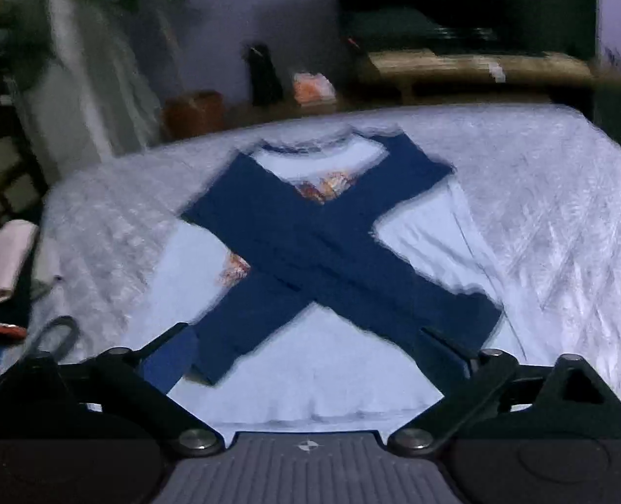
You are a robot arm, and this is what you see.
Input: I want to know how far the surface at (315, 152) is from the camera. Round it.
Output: It's roughly 57 cm from the lens.
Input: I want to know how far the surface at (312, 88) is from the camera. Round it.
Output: It's roughly 110 cm from the lens.
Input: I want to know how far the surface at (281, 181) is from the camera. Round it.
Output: It's roughly 51 cm from the lens.
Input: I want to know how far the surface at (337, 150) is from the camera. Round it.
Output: It's roughly 57 cm from the lens.
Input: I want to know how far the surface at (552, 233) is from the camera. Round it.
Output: It's roughly 35 cm from the lens.
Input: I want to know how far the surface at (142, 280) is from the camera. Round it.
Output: It's roughly 40 cm from the lens.
